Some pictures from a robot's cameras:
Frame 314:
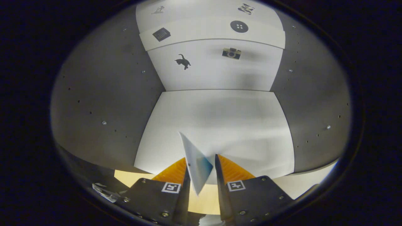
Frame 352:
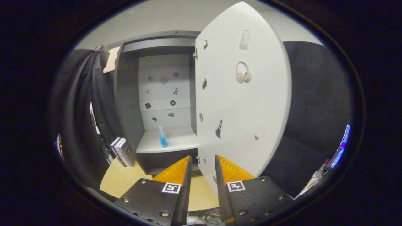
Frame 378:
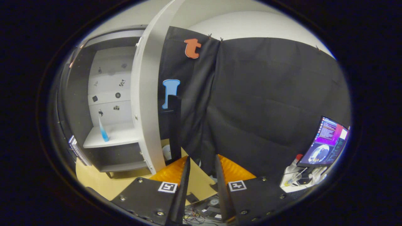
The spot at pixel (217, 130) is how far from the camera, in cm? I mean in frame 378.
87.8 centimetres.

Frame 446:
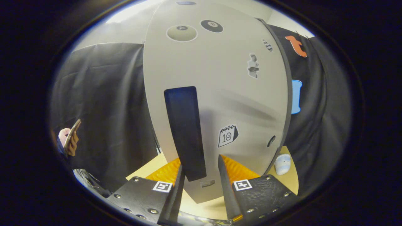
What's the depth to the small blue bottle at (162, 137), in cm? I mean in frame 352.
48.3 centimetres.

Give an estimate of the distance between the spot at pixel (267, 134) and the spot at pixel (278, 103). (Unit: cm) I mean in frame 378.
24.3 centimetres.

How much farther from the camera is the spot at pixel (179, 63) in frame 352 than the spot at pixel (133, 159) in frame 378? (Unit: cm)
10.2 centimetres.

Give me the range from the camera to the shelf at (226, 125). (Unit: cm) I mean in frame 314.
19.8 centimetres.

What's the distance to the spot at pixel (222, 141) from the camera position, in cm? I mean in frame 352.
27.3 centimetres.

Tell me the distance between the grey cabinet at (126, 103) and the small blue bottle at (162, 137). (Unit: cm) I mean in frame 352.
26.8 centimetres.

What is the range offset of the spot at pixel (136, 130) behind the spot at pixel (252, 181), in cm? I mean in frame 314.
11.7 centimetres.

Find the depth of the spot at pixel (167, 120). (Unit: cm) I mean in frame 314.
22.0 centimetres.

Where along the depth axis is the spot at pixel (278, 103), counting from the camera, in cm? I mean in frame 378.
49.5 centimetres.

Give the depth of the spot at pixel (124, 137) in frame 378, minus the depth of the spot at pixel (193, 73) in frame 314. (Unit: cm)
14.5 centimetres.

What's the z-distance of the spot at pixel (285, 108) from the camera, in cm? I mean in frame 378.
46.4 centimetres.

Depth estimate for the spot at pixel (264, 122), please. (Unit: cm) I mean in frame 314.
19.3 centimetres.

